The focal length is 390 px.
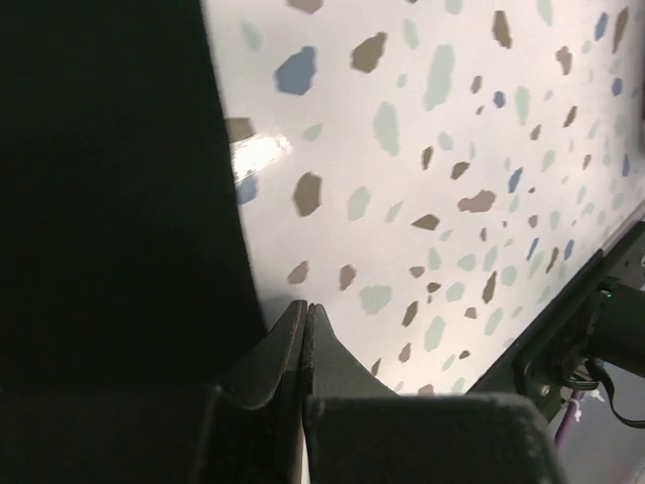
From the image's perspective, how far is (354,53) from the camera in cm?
14.2

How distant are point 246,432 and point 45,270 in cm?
8.9

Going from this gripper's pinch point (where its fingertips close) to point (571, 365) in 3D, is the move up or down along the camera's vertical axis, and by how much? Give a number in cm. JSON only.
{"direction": "down", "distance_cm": 6.8}

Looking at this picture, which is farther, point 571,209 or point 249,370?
point 571,209

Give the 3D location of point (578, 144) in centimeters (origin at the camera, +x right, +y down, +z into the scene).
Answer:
(16.4, -6.6, 25.5)

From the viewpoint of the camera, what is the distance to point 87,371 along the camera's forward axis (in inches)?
4.61

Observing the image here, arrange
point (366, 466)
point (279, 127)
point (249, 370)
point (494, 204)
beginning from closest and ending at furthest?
point (366, 466), point (249, 370), point (279, 127), point (494, 204)

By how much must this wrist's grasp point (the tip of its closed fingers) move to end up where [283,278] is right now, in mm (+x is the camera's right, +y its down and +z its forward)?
(-9, -12, 2)

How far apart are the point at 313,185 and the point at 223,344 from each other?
0.067 metres

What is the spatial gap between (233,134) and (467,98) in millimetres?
116

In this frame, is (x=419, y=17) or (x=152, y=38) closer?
(x=152, y=38)

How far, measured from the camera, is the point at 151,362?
0.418 feet

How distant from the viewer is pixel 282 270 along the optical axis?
149 millimetres

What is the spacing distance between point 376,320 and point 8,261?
0.140 meters

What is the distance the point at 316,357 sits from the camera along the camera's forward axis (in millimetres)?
90

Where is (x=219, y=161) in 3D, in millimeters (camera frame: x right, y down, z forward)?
(-34, -26, 120)

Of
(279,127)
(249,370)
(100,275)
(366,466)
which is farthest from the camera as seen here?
(279,127)

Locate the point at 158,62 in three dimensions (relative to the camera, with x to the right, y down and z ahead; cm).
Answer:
(-4.5, -4.8, 10.2)

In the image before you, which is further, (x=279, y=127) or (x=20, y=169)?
(x=279, y=127)

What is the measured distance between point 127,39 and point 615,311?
34.3 centimetres

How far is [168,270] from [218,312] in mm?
24

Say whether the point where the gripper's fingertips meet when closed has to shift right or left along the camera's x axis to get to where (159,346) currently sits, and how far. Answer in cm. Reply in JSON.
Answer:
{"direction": "left", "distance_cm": 4.7}

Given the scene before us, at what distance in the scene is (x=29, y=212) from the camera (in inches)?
3.83

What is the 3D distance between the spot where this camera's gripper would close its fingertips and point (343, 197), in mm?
46

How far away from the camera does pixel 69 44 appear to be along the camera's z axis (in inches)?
3.56

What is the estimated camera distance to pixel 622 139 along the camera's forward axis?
0.291 m

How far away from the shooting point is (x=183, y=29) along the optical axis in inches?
4.08
